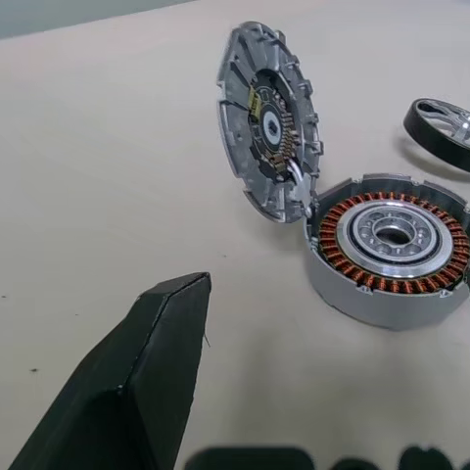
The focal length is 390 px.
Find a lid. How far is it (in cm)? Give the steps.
Location: (267, 117)
Edges: (248, 21), (288, 221)
Size in pixels = √((288 - 248)² + (221 - 21)²) = 204 px
True size ≈ 8.4 cm
Depth = focal length · true size / size in pixels = 390 · 8.4 / 204 = 16.1 cm
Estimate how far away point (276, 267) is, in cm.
19.3
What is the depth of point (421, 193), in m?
0.208
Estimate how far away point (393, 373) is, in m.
0.154
